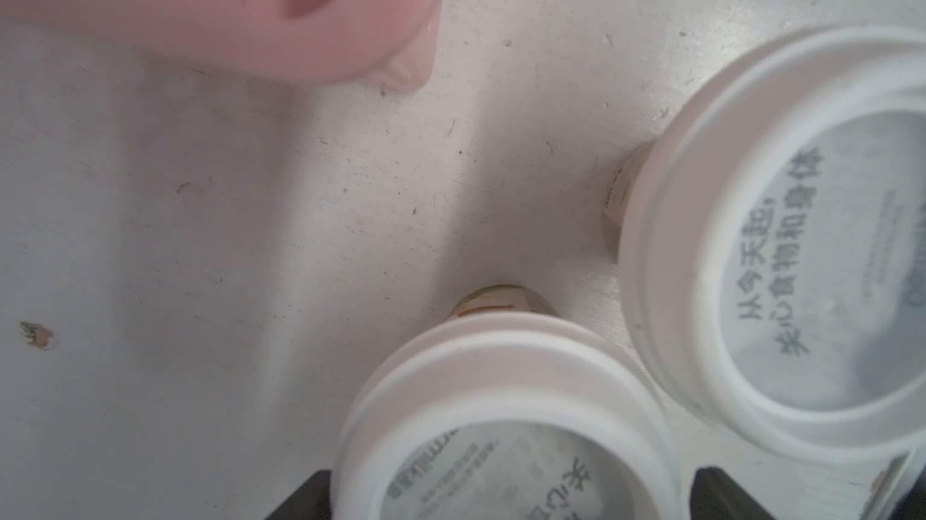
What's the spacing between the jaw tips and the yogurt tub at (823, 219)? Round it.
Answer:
Approximately 3 in
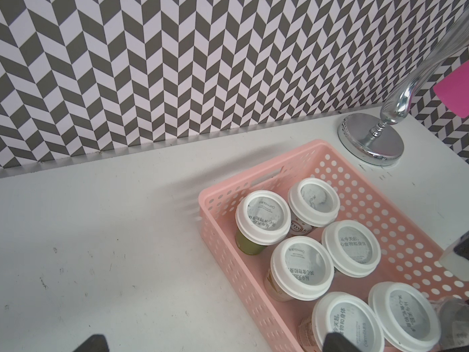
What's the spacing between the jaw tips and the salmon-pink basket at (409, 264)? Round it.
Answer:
Approximately 15 in
